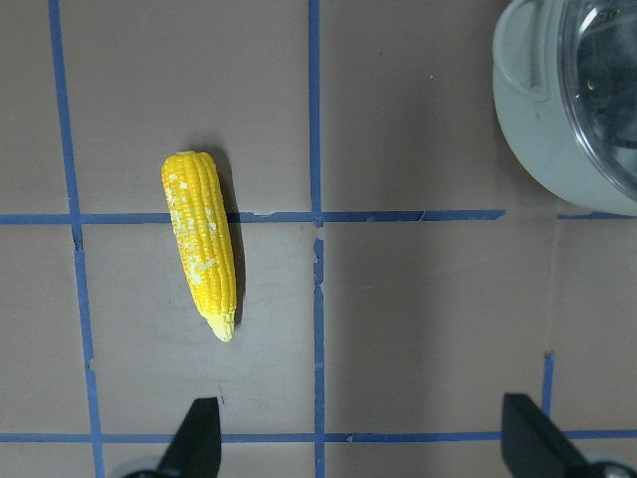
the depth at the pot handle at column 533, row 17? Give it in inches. About 13.3 inches.
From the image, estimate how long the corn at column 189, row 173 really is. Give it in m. around 0.182 metres
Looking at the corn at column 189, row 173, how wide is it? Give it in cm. About 4.6 centimetres.
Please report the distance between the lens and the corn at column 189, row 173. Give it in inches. It's about 15.8 inches away.
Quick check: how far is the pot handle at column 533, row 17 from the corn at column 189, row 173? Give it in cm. 29.9 centimetres or so.
